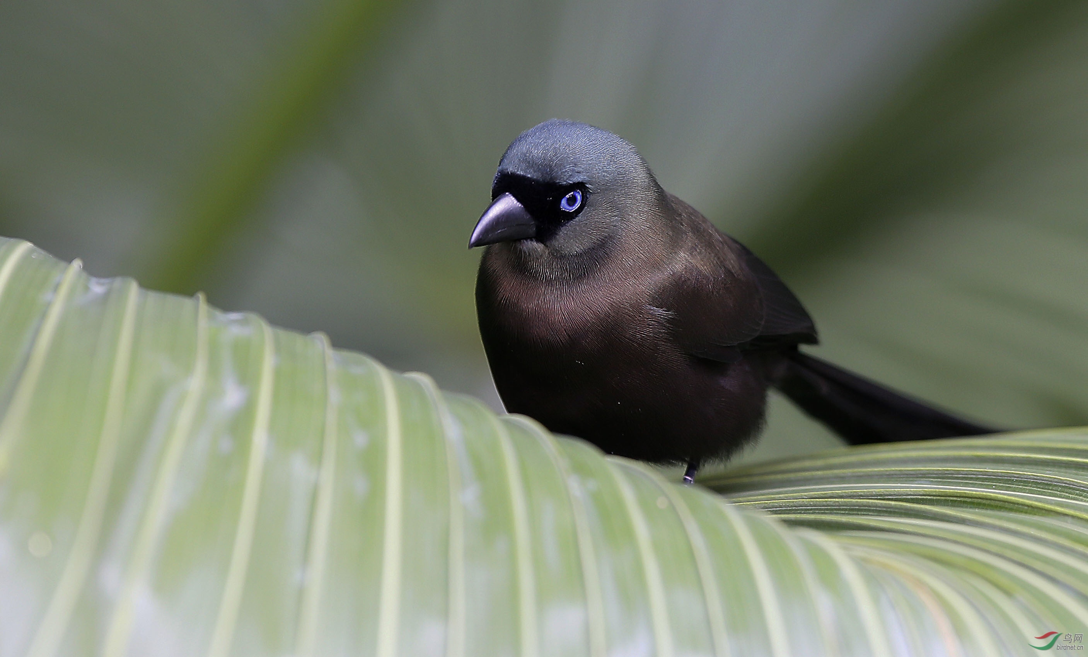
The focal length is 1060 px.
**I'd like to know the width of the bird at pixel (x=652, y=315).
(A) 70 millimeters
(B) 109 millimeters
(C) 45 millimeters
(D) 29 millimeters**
A

